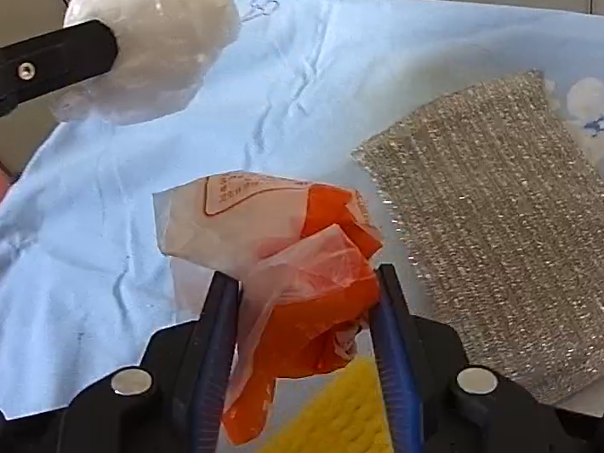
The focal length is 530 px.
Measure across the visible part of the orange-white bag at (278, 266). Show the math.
True size ≈ 5.4 cm
Edges: (246, 174), (316, 373)
Apparent size = √((316 − 246)² + (373 − 174)²) = 211 px
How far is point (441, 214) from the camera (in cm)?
18.9
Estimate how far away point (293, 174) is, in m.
0.231
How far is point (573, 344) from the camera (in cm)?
14.4
